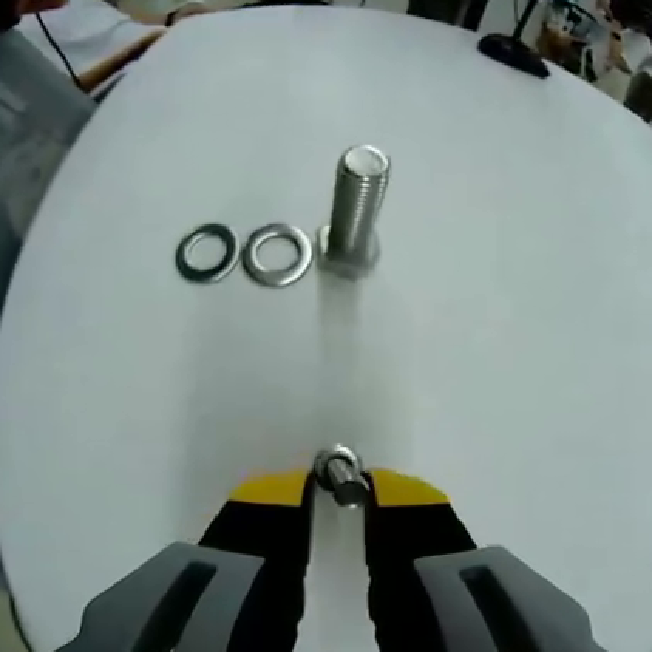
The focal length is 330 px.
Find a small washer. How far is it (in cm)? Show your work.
Pixel: (272, 277)
Edges: (243, 255), (312, 255)
Span in pixels = 312 - 243 = 69 px
Physical span ~ 3.5 cm
Depth = focal length * physical span / span in pixels = 330 * 3.5 / 69 = 16.7 cm
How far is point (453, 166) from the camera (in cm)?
19.0
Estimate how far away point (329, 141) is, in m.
0.189
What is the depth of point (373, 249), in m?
0.150
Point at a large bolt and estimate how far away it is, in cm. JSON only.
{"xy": [348, 244], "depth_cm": 14.1}
